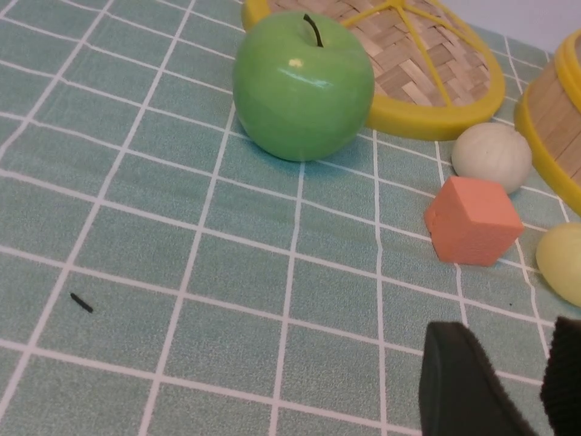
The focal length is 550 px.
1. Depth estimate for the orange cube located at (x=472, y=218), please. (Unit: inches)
11.6 inches
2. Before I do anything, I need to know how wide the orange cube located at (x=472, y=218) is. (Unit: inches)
2.2 inches
